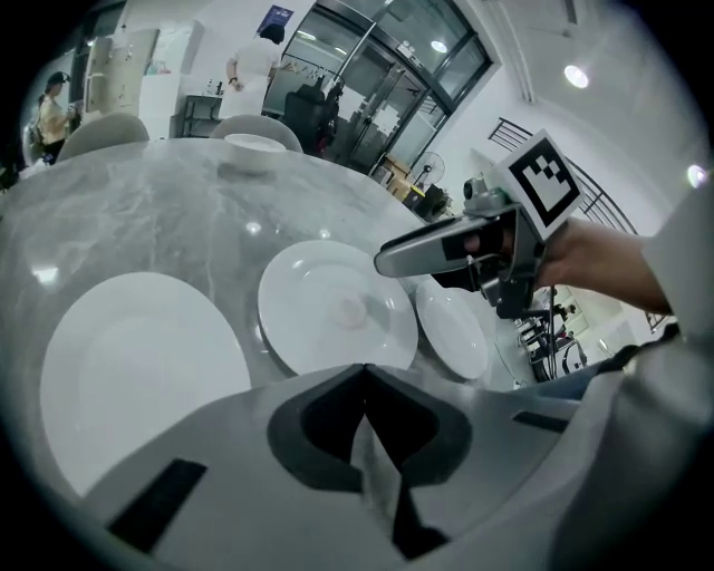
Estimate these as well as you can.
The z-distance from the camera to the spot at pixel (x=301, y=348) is 11.3 cm.
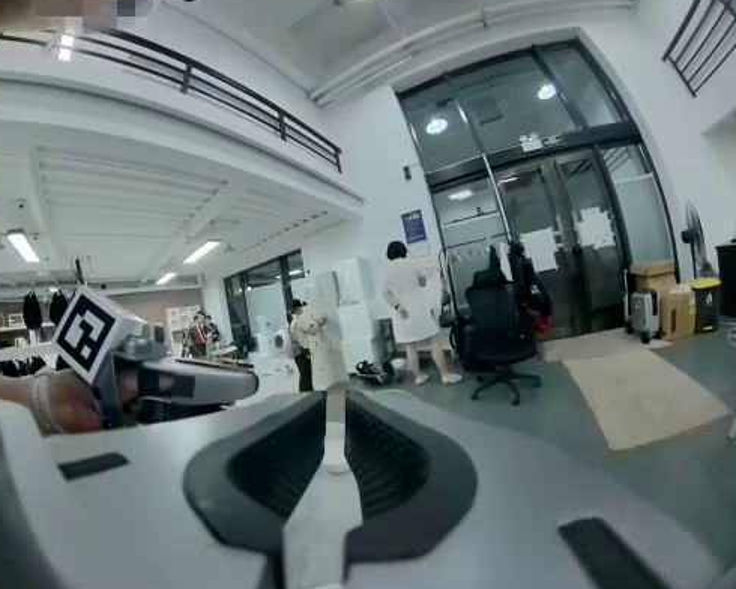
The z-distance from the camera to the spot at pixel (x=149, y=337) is 16.8 cm.
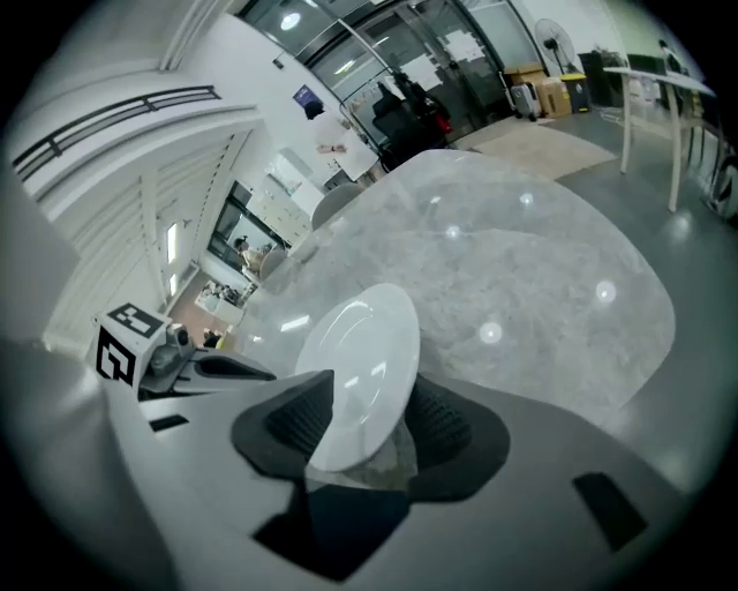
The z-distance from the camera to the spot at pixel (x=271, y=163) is 237.1 cm.
